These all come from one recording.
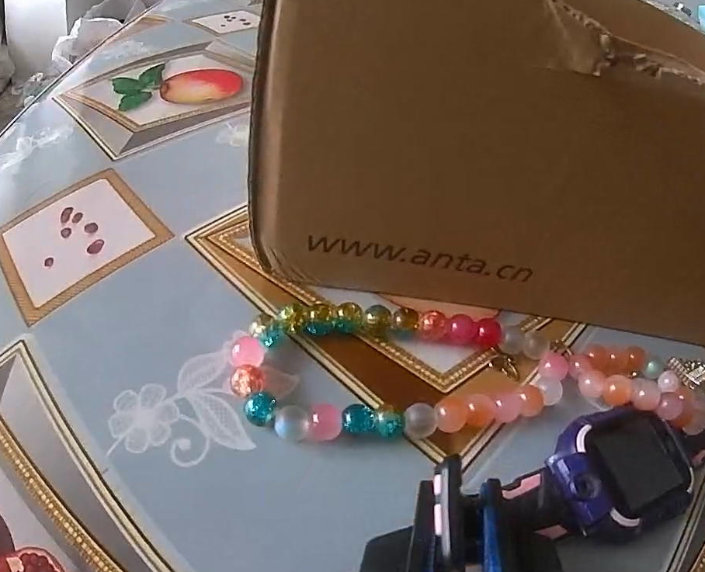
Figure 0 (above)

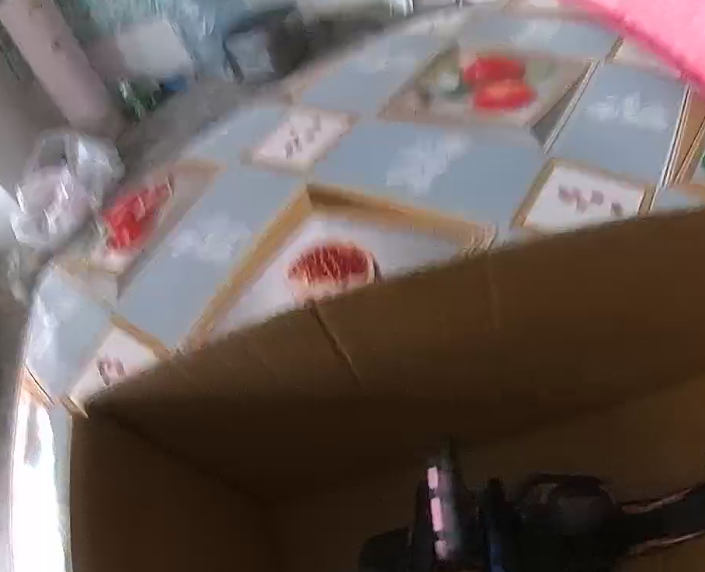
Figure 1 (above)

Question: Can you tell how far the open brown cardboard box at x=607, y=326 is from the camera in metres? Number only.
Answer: 0.116

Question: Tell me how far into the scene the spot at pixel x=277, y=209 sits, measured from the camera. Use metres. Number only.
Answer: 0.296

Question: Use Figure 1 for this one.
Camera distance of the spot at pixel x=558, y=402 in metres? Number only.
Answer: 0.148

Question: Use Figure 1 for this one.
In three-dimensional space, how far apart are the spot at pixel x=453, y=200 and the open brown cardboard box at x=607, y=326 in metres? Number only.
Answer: 0.158

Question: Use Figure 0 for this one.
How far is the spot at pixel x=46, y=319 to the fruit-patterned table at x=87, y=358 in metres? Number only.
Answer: 0.028

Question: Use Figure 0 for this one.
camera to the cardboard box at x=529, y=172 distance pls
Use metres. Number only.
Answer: 0.126

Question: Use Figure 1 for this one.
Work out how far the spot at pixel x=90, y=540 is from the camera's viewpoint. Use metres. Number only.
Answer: 0.088

